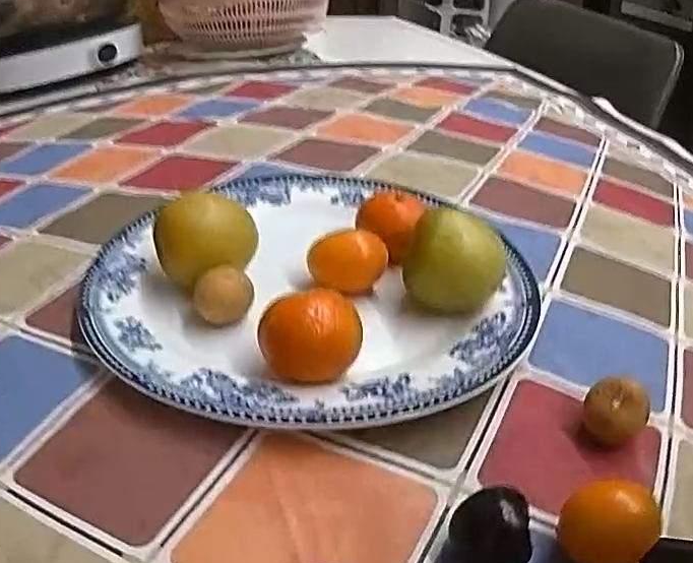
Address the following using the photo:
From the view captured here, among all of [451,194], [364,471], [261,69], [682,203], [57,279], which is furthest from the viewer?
[261,69]

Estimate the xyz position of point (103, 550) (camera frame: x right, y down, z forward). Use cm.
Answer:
(-7.8, 8.3, 17.4)

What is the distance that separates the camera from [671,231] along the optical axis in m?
0.419

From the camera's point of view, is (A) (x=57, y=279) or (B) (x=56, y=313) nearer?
(B) (x=56, y=313)

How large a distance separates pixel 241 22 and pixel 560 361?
0.632 meters

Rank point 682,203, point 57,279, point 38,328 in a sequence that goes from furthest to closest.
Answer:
point 682,203, point 57,279, point 38,328

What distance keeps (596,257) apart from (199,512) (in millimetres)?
281

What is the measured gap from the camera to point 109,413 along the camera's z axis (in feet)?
0.751

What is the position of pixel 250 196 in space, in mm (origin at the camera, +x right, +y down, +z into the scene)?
(-56, -53, 374)

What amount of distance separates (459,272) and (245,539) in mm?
144

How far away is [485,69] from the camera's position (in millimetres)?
819

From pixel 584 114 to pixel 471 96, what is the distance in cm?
13.3

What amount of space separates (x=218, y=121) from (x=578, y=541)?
47.2 cm

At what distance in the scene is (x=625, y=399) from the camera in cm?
21.8

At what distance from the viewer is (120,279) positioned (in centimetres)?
29.2

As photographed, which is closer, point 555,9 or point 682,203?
point 682,203

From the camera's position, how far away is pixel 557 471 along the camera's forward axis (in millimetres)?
215

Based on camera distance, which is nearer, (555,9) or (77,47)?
(77,47)

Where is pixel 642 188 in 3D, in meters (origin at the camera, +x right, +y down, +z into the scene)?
(0.247, -0.092, 0.487)

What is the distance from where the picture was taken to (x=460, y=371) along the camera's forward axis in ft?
0.792

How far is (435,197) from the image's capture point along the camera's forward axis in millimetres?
409

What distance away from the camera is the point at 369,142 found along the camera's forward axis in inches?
19.75

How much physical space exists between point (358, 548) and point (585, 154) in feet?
1.528
